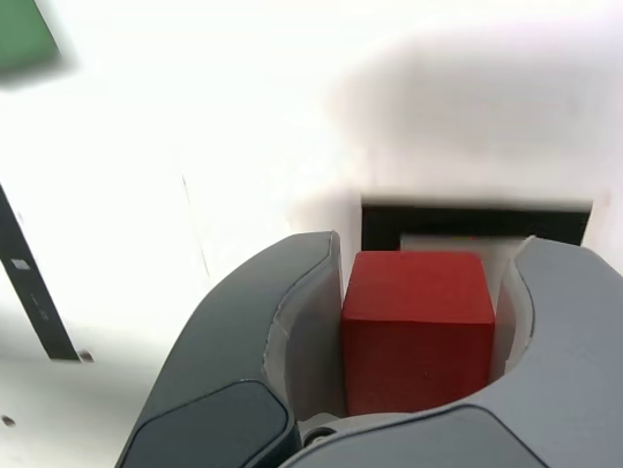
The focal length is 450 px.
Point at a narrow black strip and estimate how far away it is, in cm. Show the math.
Position in the image: (384, 222)
Edges: (362, 226), (585, 226)
Size in pixels = 585 − 362 = 223 px
True size ≈ 9.6 cm
Distance from the camera = focal length × true size ÷ size in pixels = 450 × 9.6 ÷ 223 = 19.4 cm
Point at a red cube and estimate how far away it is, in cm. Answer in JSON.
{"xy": [418, 314], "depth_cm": 11.6}
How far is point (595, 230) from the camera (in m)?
0.194
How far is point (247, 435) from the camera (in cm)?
6.7
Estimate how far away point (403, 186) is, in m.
0.192
